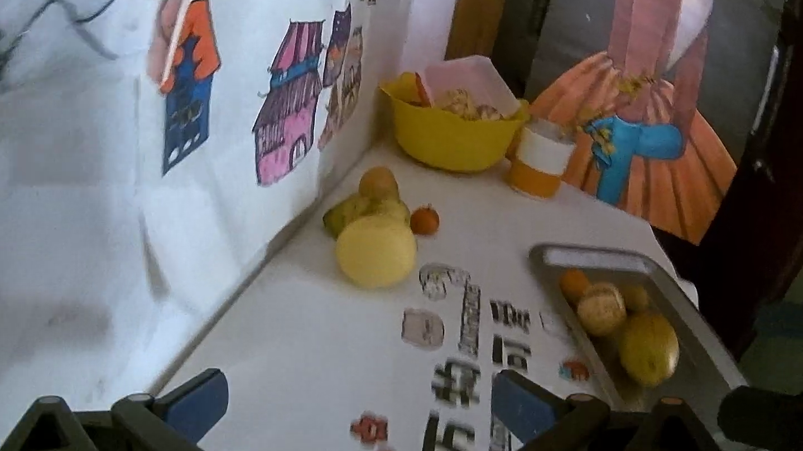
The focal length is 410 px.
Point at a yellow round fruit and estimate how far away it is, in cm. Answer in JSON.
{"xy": [376, 249], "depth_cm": 29.8}
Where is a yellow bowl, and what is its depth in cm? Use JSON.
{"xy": [445, 141], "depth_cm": 50.4}
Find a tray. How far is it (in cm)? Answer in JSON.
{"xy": [705, 374], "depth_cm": 28.9}
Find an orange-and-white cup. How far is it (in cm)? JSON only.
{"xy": [544, 153], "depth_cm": 50.8}
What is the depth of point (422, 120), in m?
0.49
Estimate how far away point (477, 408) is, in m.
0.25
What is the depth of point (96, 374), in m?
0.16
